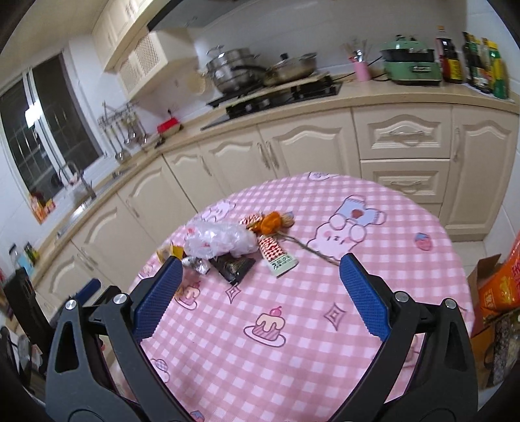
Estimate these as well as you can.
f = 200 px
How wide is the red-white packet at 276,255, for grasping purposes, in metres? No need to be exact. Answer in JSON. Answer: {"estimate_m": 0.03}
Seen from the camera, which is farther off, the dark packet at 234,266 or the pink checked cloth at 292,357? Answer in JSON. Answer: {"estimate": "dark packet"}
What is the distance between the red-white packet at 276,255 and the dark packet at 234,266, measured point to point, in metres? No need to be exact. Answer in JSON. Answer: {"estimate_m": 0.06}
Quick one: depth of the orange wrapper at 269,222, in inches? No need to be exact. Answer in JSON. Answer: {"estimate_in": 12}
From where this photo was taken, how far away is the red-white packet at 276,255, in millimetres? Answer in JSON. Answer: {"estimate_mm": 277}
